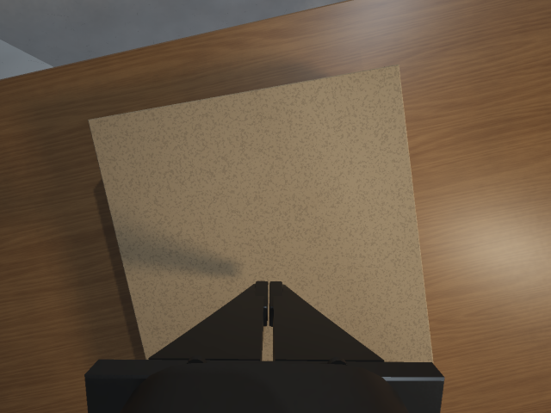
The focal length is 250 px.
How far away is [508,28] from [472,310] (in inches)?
8.21

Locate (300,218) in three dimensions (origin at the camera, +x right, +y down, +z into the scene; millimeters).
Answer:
(14, 7, 143)

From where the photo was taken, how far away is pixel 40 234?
0.628 feet

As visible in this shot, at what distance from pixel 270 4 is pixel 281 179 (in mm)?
757

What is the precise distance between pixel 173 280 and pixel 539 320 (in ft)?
0.91

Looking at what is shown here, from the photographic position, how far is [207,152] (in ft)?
0.46

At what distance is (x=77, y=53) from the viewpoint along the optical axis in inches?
27.99

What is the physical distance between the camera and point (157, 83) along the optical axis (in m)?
0.18

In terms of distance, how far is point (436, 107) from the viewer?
0.18m

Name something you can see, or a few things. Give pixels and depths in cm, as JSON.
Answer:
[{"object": "box", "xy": [271, 208], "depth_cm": 14.3}]

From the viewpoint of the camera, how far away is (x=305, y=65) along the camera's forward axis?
0.590 ft

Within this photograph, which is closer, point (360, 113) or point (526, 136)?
point (360, 113)

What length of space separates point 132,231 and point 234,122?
0.08m

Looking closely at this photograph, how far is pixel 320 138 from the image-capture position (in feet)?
0.46

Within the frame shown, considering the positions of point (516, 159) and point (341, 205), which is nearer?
point (341, 205)

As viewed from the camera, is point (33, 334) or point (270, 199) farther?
point (33, 334)

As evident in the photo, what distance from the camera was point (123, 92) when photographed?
0.18 m

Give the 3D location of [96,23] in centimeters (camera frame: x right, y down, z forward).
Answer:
(-43.6, -44.7, 61.6)
